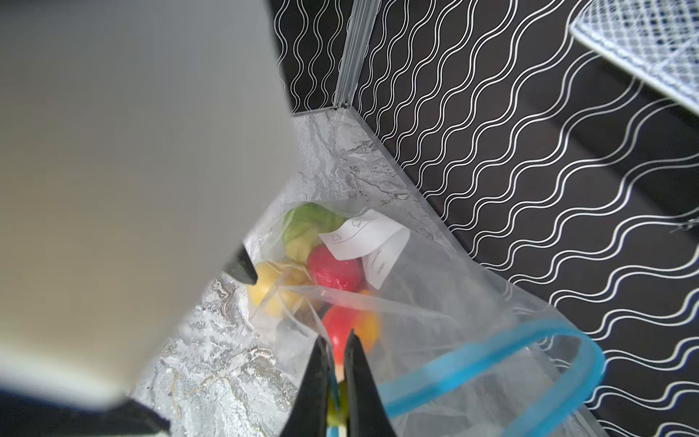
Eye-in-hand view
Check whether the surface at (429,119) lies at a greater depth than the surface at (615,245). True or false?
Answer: true
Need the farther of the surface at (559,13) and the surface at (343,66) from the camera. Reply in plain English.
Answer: The more distant is the surface at (343,66).
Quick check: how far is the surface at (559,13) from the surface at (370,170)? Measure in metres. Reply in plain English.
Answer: That's roughly 0.321 meters.
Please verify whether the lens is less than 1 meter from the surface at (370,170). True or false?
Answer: true
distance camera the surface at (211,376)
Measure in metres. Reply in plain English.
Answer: Approximately 0.271 meters.
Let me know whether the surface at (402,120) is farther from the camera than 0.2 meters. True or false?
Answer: true
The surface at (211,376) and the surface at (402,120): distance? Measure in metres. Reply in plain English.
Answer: Roughly 0.520 meters in a straight line.
